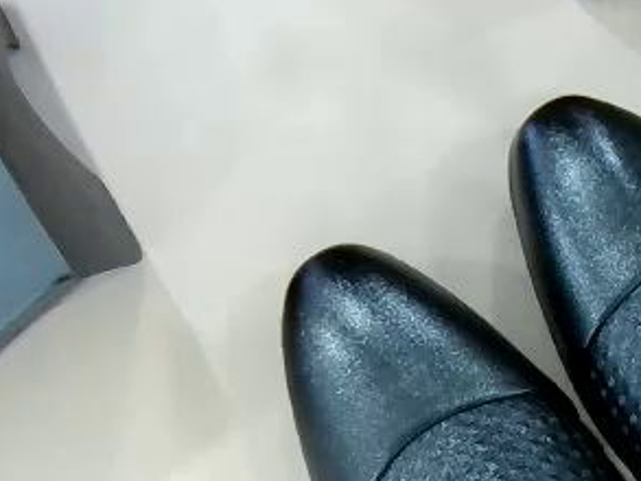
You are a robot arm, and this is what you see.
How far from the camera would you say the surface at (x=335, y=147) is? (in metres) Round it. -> About 0.28 metres
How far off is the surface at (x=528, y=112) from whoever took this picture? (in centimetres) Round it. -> About 26 centimetres
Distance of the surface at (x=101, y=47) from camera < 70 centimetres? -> Yes
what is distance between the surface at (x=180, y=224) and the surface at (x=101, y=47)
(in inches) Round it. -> About 3 inches
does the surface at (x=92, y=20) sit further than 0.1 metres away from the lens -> Yes
